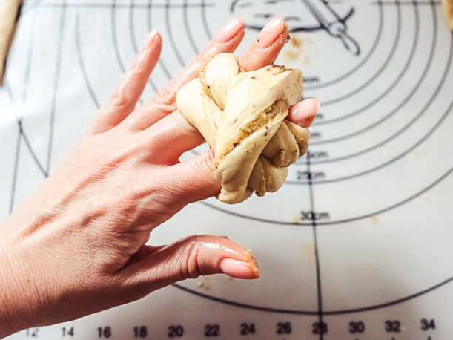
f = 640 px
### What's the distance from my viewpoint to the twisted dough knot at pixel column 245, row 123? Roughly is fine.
Estimated at 27cm.

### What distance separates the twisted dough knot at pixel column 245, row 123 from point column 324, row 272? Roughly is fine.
It's about 15cm.

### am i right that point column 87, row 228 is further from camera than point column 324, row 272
No

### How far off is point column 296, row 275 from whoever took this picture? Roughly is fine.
The depth is 39cm.

